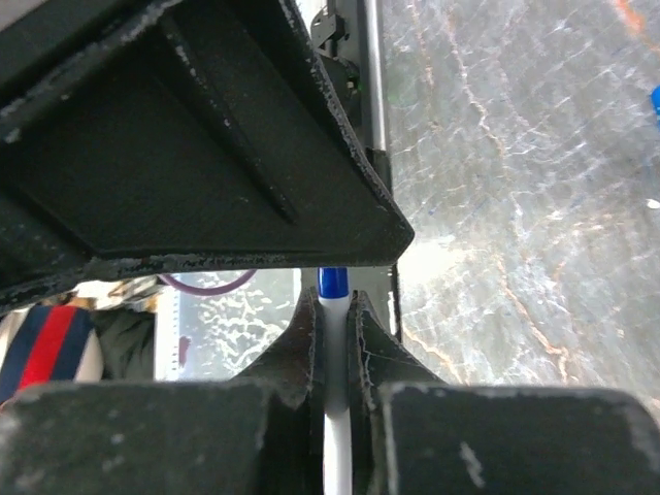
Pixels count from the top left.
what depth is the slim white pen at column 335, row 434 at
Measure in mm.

Around 109mm.

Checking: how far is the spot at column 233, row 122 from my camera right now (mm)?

Somewhere near 86mm.

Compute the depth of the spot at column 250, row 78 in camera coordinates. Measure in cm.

Maybe 9.0cm.

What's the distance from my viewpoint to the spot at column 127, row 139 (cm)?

It's about 7.8cm away.

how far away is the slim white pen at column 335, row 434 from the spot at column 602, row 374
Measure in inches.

6.0in or so.

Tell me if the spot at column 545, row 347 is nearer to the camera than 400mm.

yes

